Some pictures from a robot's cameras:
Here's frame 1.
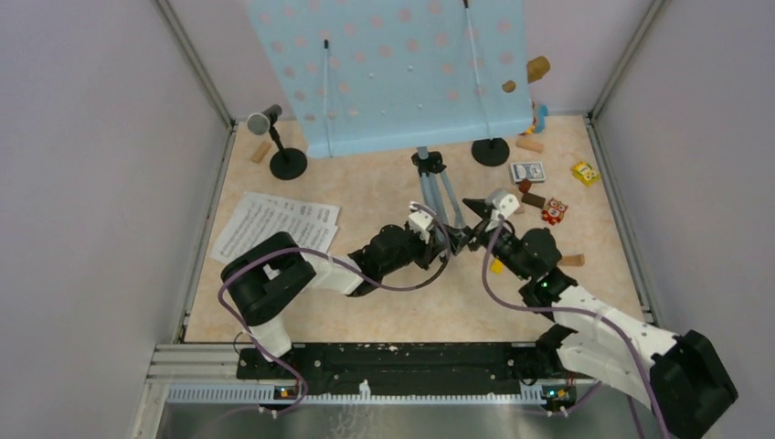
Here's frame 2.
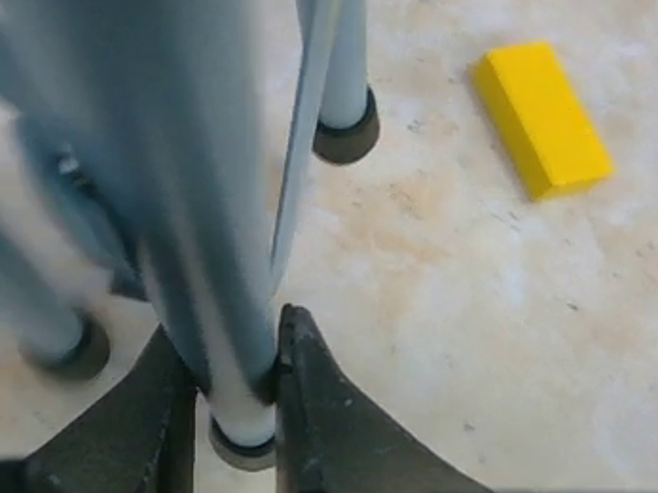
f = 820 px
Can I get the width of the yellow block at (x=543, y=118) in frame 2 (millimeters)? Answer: 28 mm
